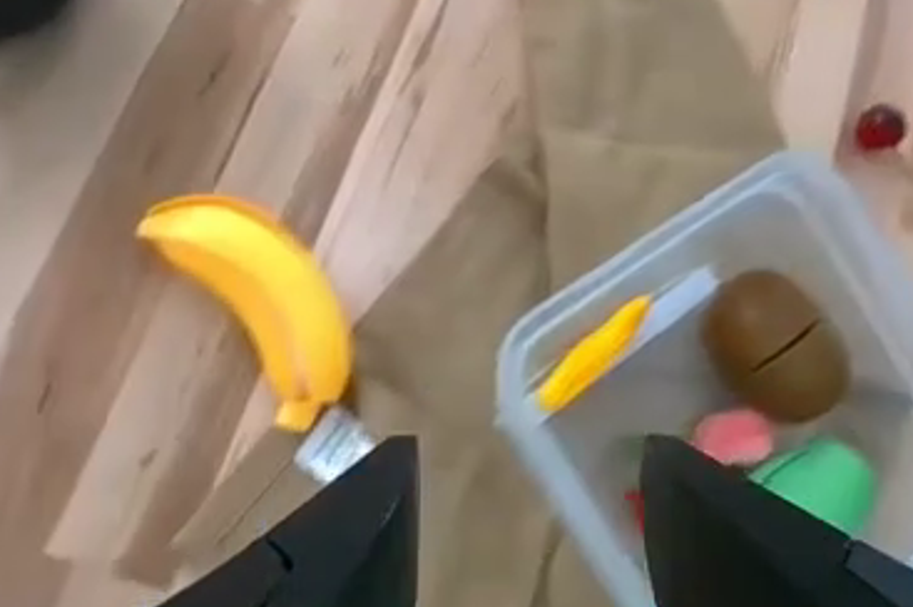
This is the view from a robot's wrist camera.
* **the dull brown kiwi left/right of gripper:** right
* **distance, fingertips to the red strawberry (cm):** 24.3
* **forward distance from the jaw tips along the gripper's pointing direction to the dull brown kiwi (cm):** 20.6
